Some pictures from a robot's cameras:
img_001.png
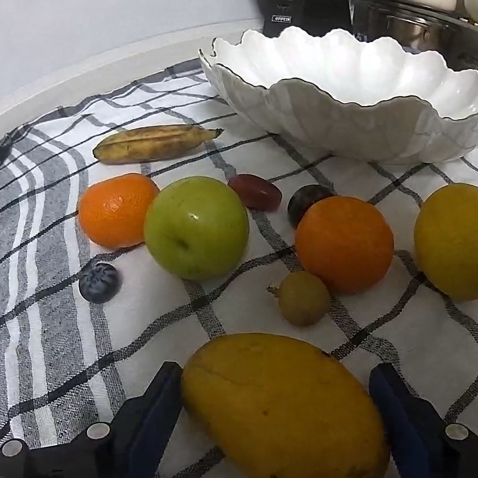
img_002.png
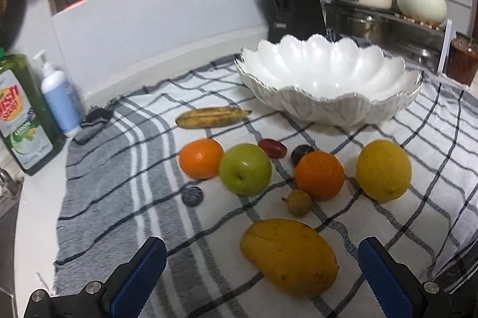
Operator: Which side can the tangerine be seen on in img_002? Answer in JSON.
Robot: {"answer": "right"}
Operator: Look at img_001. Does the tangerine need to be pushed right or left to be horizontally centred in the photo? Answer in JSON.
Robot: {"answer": "right"}
